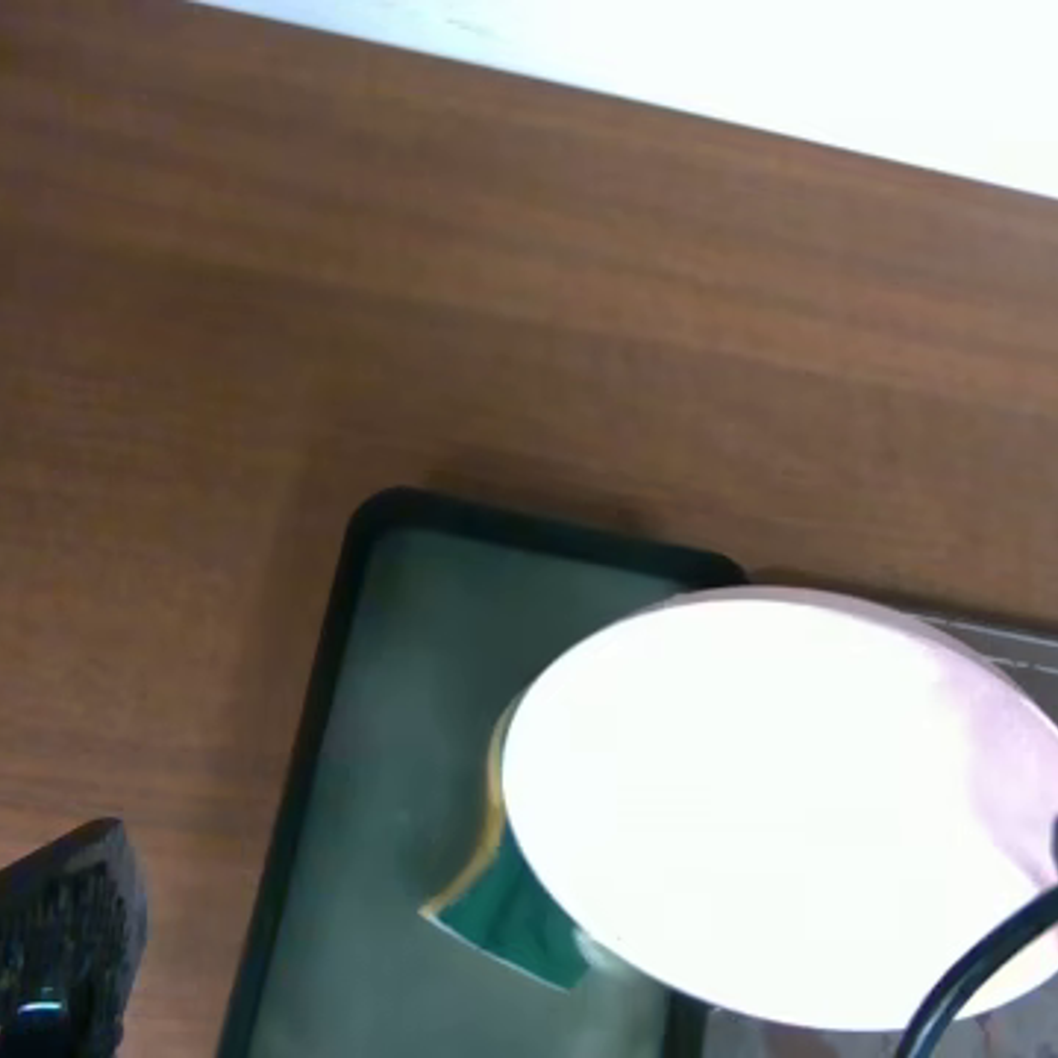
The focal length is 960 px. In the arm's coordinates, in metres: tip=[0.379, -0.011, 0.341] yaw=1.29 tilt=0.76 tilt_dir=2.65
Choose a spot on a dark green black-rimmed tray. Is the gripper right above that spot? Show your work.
Dark green black-rimmed tray: at (477, 586)
Spot straight below the gripper: (464, 821)
Error right in the image ≈ 0.001 m
Error up in the image ≈ 0.106 m
Image right, in the arm's axes = (cos(yaw), sin(yaw)) = (cos(1.29), sin(1.29)) = (0.277, 0.961)
Image up, in the arm's axes = (-sin(yaw), cos(yaw)) = (-0.961, 0.277)
Move = error right × image right + error up × image up = 0.001 × (0.277, 0.961) + 0.106 × (-0.961, 0.277) = (-0.102, 0.030) m
Target = tip + move = (0.379, -0.011) + (-0.102, 0.030) = (0.277, 0.019) m
Distance to move = √((-0.102)² + 0.030²) = 0.106 m
Lined up (within 0.02 m)? 0.106 ≥ 0.02, so no
